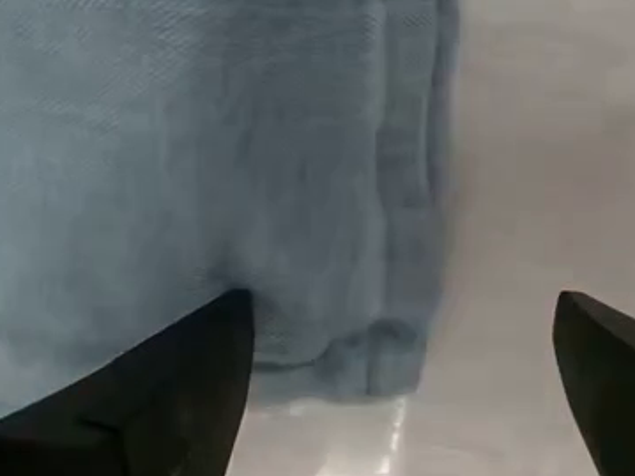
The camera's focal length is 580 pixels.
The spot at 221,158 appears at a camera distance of 12 cm.
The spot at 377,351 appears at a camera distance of 14 cm.
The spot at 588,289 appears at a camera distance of 13 cm.
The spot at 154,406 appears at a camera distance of 7 cm.
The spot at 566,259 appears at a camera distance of 12 cm.
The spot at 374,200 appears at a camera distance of 12 cm.
